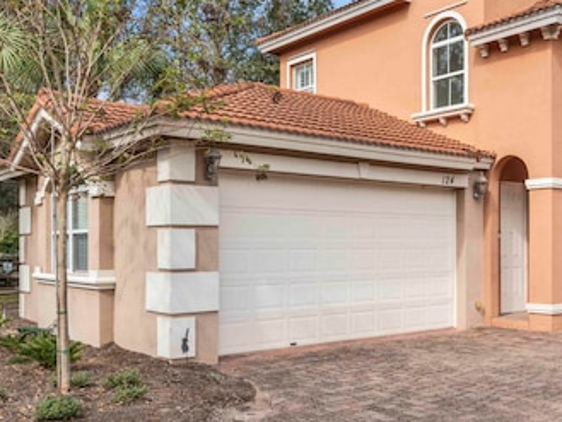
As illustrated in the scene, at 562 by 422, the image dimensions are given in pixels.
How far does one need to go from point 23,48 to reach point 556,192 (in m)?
8.51

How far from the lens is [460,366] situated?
8.97 m

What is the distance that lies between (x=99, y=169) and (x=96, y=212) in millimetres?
2667

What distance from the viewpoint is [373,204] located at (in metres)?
11.1

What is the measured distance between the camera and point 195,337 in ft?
29.4

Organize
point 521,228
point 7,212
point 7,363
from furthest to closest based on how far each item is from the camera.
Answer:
point 7,212, point 521,228, point 7,363

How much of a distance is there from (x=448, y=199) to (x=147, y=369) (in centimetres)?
629

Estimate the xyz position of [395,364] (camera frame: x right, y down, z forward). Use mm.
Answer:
(1511, 2008, 9136)

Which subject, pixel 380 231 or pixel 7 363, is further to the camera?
pixel 380 231

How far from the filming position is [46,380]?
776cm

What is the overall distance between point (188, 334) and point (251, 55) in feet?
65.7

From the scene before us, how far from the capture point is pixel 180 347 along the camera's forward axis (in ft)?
29.1

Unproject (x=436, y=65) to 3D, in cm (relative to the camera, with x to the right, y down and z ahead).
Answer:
(322, -300, 1392)

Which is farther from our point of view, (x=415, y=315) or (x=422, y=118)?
(x=422, y=118)

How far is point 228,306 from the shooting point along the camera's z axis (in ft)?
31.6

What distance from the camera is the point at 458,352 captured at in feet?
32.6

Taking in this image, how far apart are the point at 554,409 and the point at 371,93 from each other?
1002 centimetres

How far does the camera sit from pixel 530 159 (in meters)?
11.8

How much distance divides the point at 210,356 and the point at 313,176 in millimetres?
2972

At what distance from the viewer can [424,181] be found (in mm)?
11553

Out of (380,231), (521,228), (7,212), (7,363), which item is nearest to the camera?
(7,363)

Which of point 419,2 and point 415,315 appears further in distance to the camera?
point 419,2

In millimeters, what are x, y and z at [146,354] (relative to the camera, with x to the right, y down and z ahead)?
(-1717, 1833, 9284)
